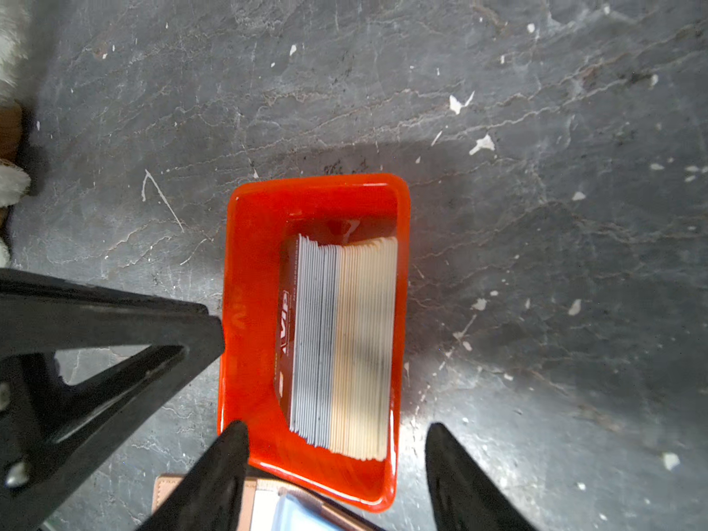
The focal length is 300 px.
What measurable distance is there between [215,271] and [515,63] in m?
0.210

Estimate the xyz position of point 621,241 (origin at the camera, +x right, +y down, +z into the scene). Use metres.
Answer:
(0.110, -0.009, 0.130)

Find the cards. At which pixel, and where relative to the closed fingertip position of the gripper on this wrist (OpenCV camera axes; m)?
[345,340], offset (0.002, -0.021, 0.034)

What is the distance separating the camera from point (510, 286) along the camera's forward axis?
0.471ft

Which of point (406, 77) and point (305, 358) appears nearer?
point (305, 358)

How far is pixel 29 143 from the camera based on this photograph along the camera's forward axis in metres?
0.318

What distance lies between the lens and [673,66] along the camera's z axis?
12.6cm

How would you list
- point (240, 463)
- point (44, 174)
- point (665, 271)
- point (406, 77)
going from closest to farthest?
point (240, 463) → point (665, 271) → point (406, 77) → point (44, 174)

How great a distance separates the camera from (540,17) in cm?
14.2

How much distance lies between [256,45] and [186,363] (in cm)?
19.9

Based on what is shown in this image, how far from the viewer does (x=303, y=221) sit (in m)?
0.174

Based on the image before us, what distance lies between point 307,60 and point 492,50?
106 millimetres

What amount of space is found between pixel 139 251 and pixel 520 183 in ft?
0.913

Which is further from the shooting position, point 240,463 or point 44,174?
point 44,174

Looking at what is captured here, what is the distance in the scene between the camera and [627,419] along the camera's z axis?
5.02 inches

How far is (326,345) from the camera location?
13.1 centimetres

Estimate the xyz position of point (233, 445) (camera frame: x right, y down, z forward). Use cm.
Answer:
(-3.3, 4.7, 8.0)

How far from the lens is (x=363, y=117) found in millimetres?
172
